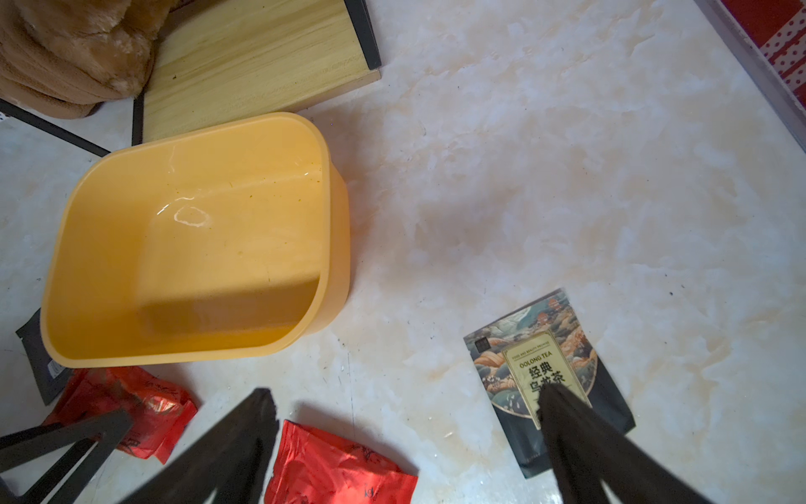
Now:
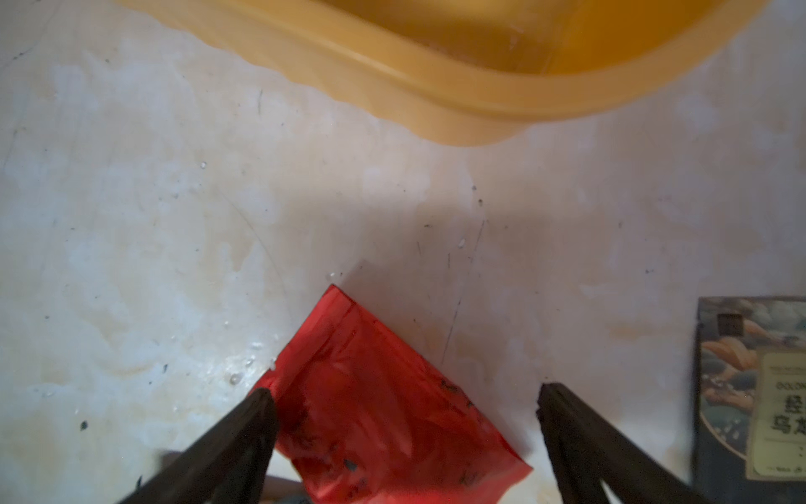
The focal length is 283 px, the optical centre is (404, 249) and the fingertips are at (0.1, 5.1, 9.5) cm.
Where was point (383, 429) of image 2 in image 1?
[322, 483]
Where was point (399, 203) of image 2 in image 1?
[310, 363]
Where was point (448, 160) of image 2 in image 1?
[324, 333]
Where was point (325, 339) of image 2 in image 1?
[289, 448]
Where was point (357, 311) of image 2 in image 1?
[299, 427]
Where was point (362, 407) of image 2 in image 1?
[311, 475]
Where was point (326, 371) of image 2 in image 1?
[293, 464]
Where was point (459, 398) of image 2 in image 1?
[361, 451]
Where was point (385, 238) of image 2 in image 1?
[309, 383]
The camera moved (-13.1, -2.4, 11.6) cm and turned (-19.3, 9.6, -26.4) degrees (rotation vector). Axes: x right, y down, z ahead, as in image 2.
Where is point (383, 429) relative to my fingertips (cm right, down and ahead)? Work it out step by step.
Same point in image 1: (322, 483)
Lens distortion: small
With the camera's turn undone = (322, 483) rotated by (19.3, -9.6, 26.4) degrees = (218, 307)
Parallax in x = 218 - 383 = -165 px
Pixels from centre = 218 - 404 = -186 px
Depth = (focal length * move right - pixels from centre * move ahead) / parallax = (283 * (-13.1) - (-186) * 11.6) / (-165) = (-3707.3 - (-2157.6)) / (-165) = -1549.7 / (-165) = 9.4 cm
Right of the camera ≈ -0.7 cm
Down from the camera ≈ 5.6 cm
Offset = (right, down, depth) - fingertips = (-0.7, 5.6, 9.4) - (0.1, 5.1, 9.5) = (-0.8, 0.5, -0.1) cm
If I closed now, would that point be between the fingertips? yes
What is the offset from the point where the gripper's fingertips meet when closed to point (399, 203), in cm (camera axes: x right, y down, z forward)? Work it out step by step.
Same point in image 1: (310, 363)
Lens distortion: small
With the camera's turn undone = (310, 363) rotated by (19.3, -9.6, 26.4) degrees = (240, 205)
Parallax in x = 240 - 399 = -159 px
Pixels from centre = 240 - 404 = -164 px
Depth = (focal length * move right - pixels from centre * move ahead) / parallax = (283 * (-13.1) - (-164) * 11.6) / (-159) = (-3707.3 - (-1902.4)) / (-159) = -1804.9 / (-159) = 11.4 cm
Right of the camera ≈ -0.2 cm
Down from the camera ≈ -1.7 cm
Offset = (right, down, depth) - fingertips = (-0.2, -1.7, 11.4) - (0.1, 5.1, 9.5) = (-0.3, -6.8, 1.9) cm
If I closed now, would that point be between the fingertips? no
